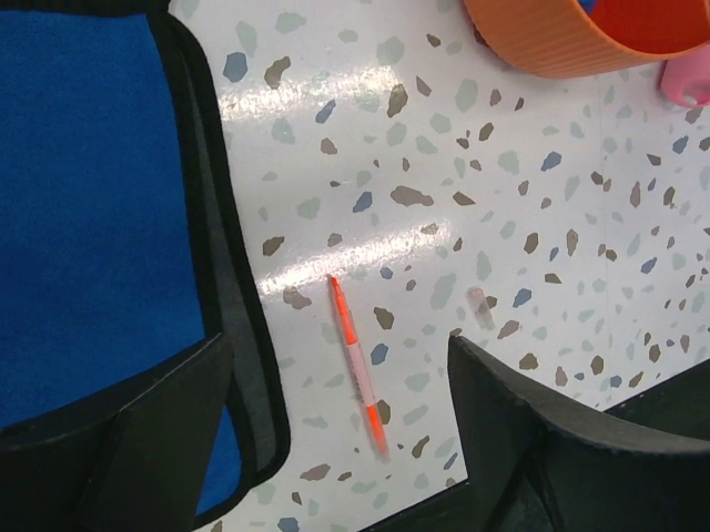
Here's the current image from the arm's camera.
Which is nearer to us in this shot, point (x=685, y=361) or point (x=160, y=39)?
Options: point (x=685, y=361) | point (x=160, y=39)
point (x=160, y=39)
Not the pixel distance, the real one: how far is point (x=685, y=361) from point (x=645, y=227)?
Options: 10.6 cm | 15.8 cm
15.8 cm
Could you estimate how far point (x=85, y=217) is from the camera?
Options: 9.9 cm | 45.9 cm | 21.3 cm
21.3 cm
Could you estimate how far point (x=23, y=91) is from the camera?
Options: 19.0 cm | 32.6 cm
19.0 cm
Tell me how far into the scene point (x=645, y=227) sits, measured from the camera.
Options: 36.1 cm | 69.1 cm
36.1 cm
